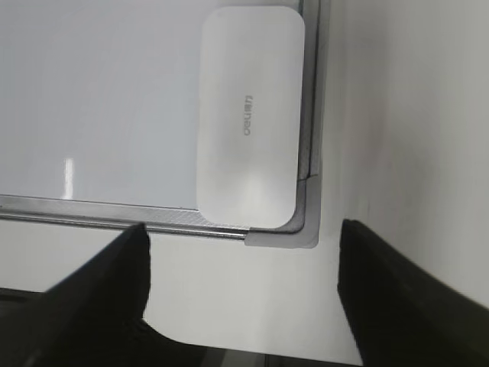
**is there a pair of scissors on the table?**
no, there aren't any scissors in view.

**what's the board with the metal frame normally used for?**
it's normally for writing or drawing on with dry-erase markers.

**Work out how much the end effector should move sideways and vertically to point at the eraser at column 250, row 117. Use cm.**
0.8 cm right, then 0.7 cm up

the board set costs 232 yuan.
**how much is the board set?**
232 yuan

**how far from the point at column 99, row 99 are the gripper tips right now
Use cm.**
19.2 cm

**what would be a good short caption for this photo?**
whiteboard eraser on a framed board

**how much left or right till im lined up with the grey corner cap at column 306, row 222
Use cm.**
4.2 cm right

